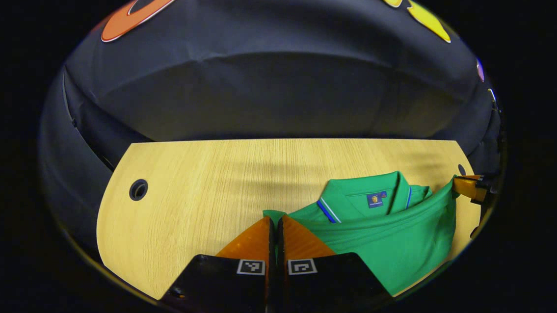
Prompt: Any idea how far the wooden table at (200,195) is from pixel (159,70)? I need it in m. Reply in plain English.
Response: Straight-line distance, the wooden table at (200,195) to pixel (159,70): 0.245 m.

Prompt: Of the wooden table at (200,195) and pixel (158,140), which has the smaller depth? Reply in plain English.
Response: In this photo, of the wooden table at (200,195) and pixel (158,140), the one closer to the camera is the wooden table at (200,195).

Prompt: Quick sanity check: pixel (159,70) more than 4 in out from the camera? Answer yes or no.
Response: Yes

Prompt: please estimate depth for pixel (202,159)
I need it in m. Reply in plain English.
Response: The camera sees pixel (202,159) at a depth of 0.264 m.

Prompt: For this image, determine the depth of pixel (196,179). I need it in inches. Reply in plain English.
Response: Pixel (196,179) appears at a camera distance of 9.2 in.

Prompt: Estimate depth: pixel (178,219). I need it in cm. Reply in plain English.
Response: The range from the camera to pixel (178,219) is 18.3 cm.

